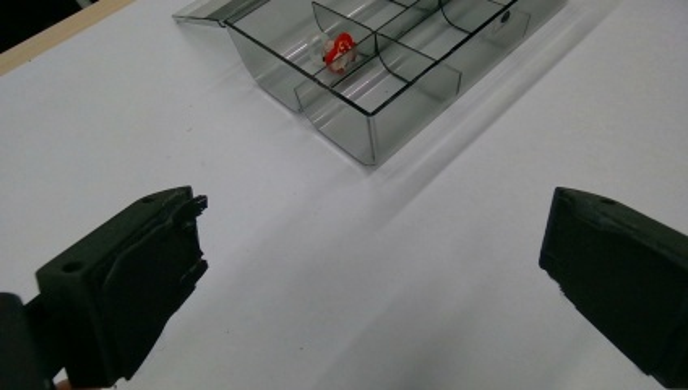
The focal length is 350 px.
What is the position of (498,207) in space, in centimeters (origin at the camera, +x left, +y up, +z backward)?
(-7.2, -0.6, -16.3)

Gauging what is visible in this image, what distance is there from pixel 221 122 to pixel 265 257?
0.101m

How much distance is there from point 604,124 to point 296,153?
0.162m

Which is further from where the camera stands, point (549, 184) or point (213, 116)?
point (213, 116)

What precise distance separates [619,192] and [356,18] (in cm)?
19.9

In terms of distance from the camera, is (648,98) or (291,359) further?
(648,98)

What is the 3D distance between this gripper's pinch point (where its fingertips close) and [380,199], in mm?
64

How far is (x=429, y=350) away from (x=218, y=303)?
0.094m

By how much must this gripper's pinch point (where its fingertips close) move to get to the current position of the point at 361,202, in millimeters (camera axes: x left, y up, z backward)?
(1, -2, -65)

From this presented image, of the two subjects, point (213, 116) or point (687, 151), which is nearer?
point (687, 151)

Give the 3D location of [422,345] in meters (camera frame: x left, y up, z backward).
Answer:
(-0.031, -0.059, -0.138)

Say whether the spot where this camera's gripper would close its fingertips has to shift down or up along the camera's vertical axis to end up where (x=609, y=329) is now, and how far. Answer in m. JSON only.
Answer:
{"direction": "down", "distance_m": 0.027}

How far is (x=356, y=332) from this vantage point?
0.473 ft

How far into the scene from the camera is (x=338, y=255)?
0.163m

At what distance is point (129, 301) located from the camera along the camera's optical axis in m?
0.063

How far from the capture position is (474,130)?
0.619ft

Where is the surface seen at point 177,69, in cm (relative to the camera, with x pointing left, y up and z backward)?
(12.4, 9.4, -26.1)

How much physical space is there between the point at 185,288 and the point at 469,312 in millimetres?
109

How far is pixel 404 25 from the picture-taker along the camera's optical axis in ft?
0.734

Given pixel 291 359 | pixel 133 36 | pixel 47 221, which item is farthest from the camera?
pixel 133 36

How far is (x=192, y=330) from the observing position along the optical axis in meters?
0.155

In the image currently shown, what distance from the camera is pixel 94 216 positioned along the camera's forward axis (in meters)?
0.199

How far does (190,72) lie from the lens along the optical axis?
0.841 ft

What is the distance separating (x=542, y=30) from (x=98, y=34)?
354 millimetres

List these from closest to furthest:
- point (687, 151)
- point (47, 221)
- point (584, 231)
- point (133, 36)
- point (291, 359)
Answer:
point (584, 231) < point (291, 359) < point (687, 151) < point (47, 221) < point (133, 36)

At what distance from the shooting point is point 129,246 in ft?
0.211

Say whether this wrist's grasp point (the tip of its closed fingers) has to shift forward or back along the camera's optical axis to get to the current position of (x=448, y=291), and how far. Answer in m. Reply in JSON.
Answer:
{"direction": "forward", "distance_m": 0.035}
